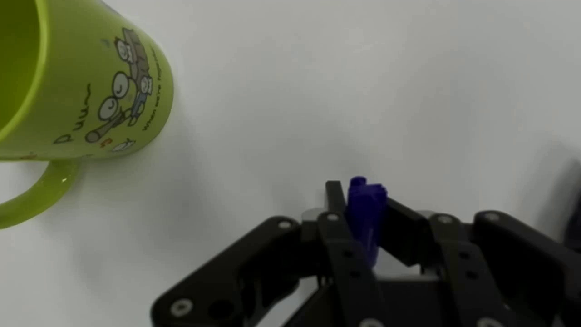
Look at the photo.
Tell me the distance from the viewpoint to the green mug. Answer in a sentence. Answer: Measured from the camera, the green mug is 4.9in away.
